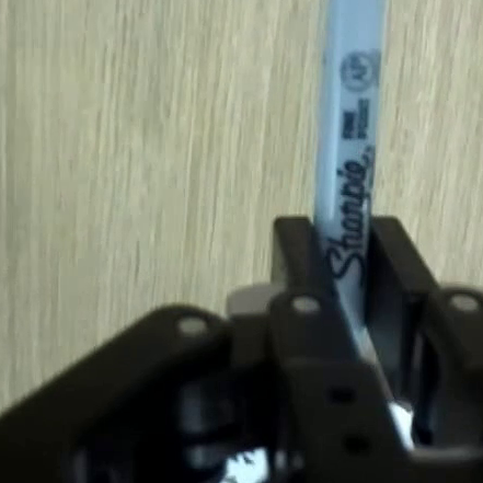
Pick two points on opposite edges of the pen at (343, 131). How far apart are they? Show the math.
Actual size ≈ 1.1 cm
Edge pixels: (319, 130), (375, 133)
Apparent size = sqrt((375 - 319)^2 + (133 - 130)^2) = 56 px
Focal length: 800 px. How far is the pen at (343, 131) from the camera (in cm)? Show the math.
Depth = focal length * actual size / apparent size = 800 * 1.1 / 56 = 15.7 cm
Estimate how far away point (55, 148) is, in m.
0.256
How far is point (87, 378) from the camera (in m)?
0.108
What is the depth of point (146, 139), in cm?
25.7
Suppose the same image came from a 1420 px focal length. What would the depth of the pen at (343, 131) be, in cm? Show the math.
Depth = focal length * actual size / apparent size = 1420 * 1.1 / 56 = 27.9 cm
